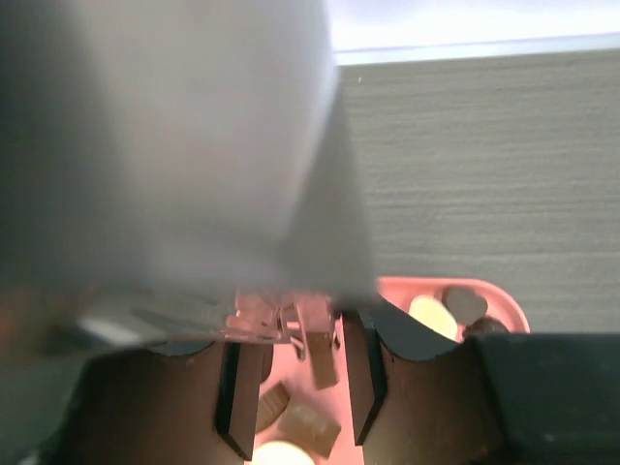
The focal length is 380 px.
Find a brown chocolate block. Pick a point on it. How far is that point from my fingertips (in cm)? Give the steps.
Where the fingertips would meet: pixel (304, 278), depth ≈ 14.9 cm
Brown chocolate block: pixel (304, 425), depth ≈ 23.0 cm
Ahead = object depth - fingertip depth = 23.0 - 14.9 = 8.1 cm
Right of the fingertips ≈ -0.1 cm
Down from the fingertips ≈ 10.0 cm
Straight-line distance = √(ahead² + right² + down²) = √(8.1² + (-0.1)² + 10.0²) = 12.9 cm
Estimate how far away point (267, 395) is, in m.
0.238
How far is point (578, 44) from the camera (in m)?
0.346
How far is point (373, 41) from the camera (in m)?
0.377
